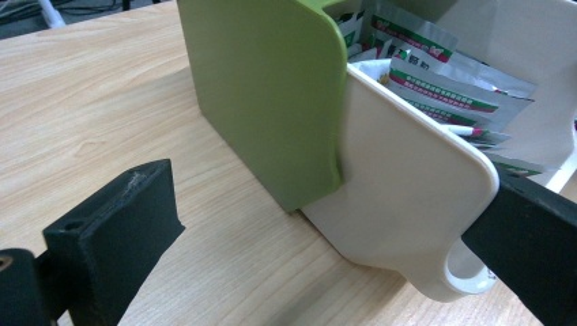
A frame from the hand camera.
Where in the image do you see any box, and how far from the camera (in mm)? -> [408, 197], 89 mm
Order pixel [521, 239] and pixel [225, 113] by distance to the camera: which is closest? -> pixel [521, 239]
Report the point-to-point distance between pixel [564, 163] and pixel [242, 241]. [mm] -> 172 mm
